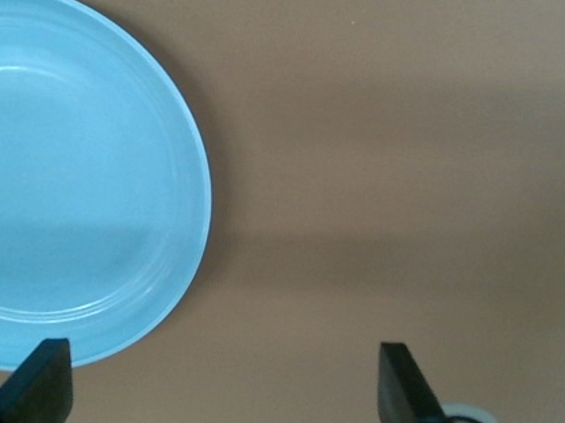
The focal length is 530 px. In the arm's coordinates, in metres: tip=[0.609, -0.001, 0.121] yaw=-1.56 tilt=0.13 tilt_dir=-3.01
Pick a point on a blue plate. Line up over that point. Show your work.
Blue plate: at (19, 172)
Where the gripper would land: (238, 220)
Error right in the image ≈ -0.113 m
Error up in the image ≈ 0.030 m
Image right, in the arm's axes = (cos(yaw), sin(yaw)) = (cos(-1.56), sin(-1.56)) = (0.011, -1.000)
Image up, in the arm's axes = (-sin(yaw), cos(yaw)) = (1.000, 0.011)
Move = error right * image right + error up * image up = -0.113 * (0.011, -1.000) + 0.030 * (1.000, 0.011) = (0.029, 0.113) m
Goal = tip + move = (0.609, -0.001) + (0.029, 0.113) = (0.638, 0.112) m
Length of the move = sqrt(0.029^2 + 0.113^2) = 0.117 m
Lined up before moving (within 0.02 m)? 0.117 >= 0.02, so no
